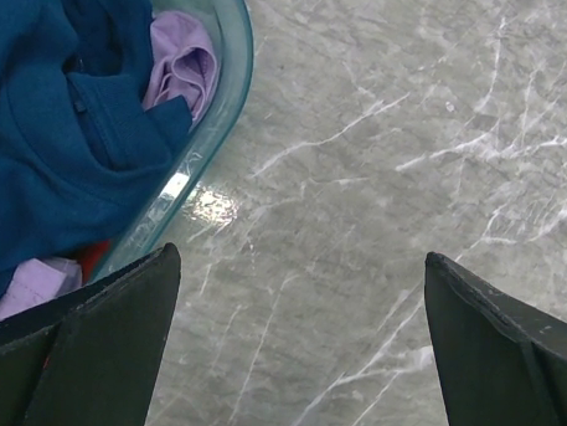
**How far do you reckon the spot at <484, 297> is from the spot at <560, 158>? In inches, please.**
Approx. 12.8 in

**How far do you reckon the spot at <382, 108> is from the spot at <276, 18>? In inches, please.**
Approx. 3.8 in

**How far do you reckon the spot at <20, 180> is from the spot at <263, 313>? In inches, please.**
Approx. 6.4 in

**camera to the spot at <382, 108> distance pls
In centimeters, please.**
Approx. 34.1 cm

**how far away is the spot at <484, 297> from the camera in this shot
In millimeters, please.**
Approx. 103 mm

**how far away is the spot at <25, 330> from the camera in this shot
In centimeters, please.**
Approx. 8.7 cm

